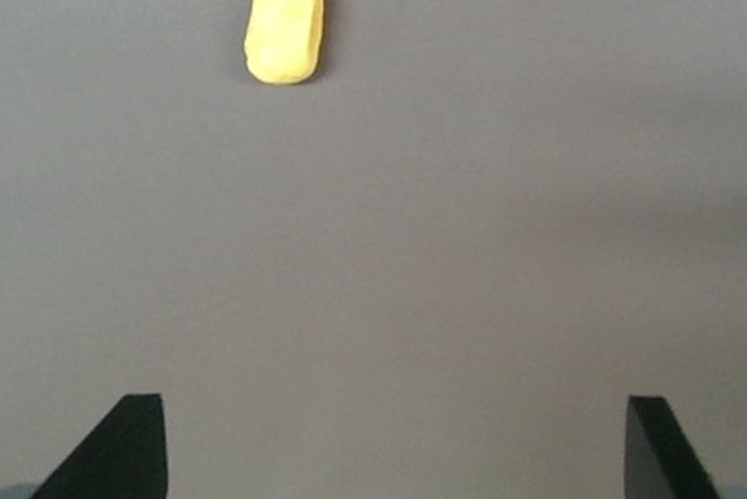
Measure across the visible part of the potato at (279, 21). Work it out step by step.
True size: about 5.5 cm
Edges: (248, 18), (323, 27)
Apparent size = sqrt((323 - 248)^2 + (27 - 18)^2) = 76 px
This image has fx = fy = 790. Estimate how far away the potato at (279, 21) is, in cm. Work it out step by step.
Distance = focal length * true size / apparent size = 790 * 5.5 / 76 = 57.2 cm
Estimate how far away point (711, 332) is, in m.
0.662
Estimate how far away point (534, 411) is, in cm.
68.2
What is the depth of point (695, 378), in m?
0.670
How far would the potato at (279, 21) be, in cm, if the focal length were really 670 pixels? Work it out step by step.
Distance = focal length * true size / apparent size = 670 * 5.5 / 76 = 48.5 cm
